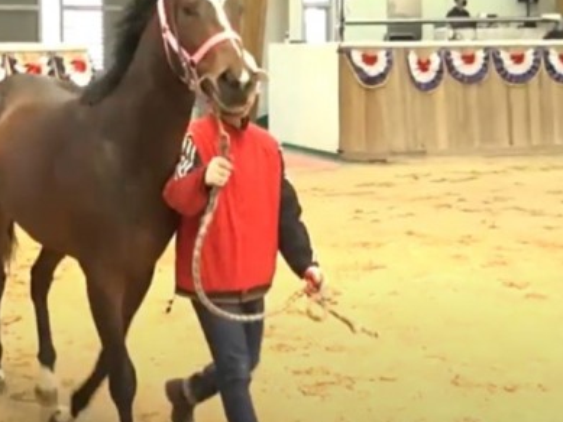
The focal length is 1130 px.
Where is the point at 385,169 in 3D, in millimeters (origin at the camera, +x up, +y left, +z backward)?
(386, -975, -10550)

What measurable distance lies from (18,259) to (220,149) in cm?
385

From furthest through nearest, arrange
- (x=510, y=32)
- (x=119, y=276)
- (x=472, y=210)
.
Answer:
(x=510, y=32)
(x=472, y=210)
(x=119, y=276)

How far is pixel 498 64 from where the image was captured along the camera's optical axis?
1142 centimetres

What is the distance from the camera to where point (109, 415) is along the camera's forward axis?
3.66 meters

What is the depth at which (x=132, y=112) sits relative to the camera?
116 inches

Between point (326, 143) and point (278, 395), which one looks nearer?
point (278, 395)

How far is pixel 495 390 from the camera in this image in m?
3.81

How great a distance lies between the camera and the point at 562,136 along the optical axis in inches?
459

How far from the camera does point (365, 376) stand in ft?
13.1

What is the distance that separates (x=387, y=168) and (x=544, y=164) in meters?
1.57

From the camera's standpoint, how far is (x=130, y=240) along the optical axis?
9.62ft

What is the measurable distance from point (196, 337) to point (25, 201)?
1357 mm

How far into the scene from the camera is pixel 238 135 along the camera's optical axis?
2879mm

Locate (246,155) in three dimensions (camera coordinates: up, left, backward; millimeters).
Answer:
(143, 89, -2890)

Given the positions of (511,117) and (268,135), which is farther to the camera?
(511,117)

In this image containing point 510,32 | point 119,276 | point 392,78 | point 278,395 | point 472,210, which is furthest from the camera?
point 510,32

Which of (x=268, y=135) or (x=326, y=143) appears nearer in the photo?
(x=268, y=135)

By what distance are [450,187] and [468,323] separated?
15.1 ft

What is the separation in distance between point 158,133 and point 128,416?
745 millimetres

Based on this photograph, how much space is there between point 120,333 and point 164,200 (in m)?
0.37

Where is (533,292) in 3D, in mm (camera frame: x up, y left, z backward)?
(-383, -1179, -5283)

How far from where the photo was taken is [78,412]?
3486 mm
